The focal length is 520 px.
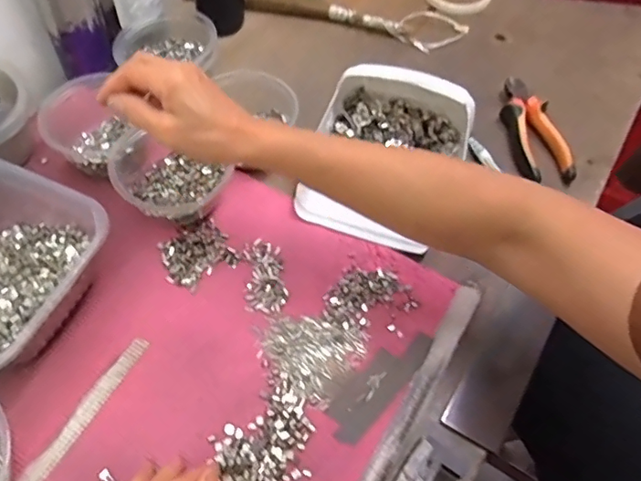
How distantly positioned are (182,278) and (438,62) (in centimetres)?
45.5

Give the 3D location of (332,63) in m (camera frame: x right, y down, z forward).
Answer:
(0.013, -0.221, 0.662)

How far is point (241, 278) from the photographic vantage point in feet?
1.602

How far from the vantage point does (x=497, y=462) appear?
0.965 metres

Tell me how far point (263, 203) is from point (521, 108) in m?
0.321

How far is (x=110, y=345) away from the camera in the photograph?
0.446 metres

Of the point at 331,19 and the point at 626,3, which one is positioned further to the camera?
the point at 626,3

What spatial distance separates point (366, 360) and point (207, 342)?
0.142 m

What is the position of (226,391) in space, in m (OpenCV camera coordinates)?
(-0.080, 0.129, 0.431)

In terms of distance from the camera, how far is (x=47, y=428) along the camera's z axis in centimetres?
40.4

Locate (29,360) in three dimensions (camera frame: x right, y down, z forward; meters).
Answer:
(-0.250, 0.104, 0.420)

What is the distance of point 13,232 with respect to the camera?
0.479 metres

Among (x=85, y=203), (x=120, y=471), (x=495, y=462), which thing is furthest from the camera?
(x=495, y=462)

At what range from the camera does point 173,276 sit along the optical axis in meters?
0.483

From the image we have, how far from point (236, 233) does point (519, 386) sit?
294 millimetres

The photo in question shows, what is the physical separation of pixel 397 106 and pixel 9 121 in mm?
405

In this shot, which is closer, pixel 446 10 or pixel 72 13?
pixel 72 13

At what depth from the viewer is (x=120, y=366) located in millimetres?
434

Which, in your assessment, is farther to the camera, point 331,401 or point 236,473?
point 331,401

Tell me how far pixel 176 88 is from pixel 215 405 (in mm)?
257

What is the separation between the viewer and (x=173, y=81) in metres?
0.386

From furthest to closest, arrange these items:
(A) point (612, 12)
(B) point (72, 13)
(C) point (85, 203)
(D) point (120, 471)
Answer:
1. (A) point (612, 12)
2. (B) point (72, 13)
3. (C) point (85, 203)
4. (D) point (120, 471)

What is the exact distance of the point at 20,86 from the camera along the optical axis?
0.513 meters
